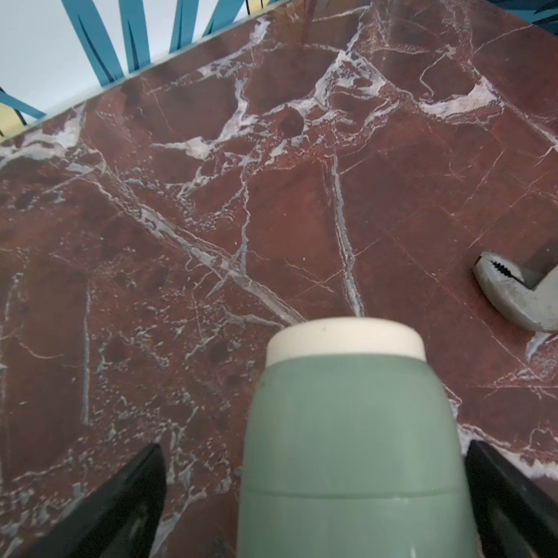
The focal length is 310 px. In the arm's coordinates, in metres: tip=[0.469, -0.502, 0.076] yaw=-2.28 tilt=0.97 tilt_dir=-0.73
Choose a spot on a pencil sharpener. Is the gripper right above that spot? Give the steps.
Pencil sharpener: at (353, 435)
Spot straight below the gripper: (315, 453)
Gap right in the picture ≈ 0.007 m
Gap up in the picture ≈ 0.002 m
Picture right, in the arm's axes = (cos(yaw), sin(yaw)) = (cos(-2.28), sin(-2.28)) = (-0.651, -0.759)
Picture up, in the arm's axes = (-sin(yaw), cos(yaw)) = (0.759, -0.651)
Move = gap right × picture right + gap up × picture up = 0.007 × (-0.651, -0.759) + 0.002 × (0.759, -0.651) = (-0.003, -0.007) m
Target = tip + move = (0.469, -0.502) + (-0.003, -0.007) = (0.466, -0.509) m
Length of the move = √((-0.003)² + (-0.007)²) = 0.008 m
Lined up (within 0.02 m)? 0.008 < 0.02, so yes
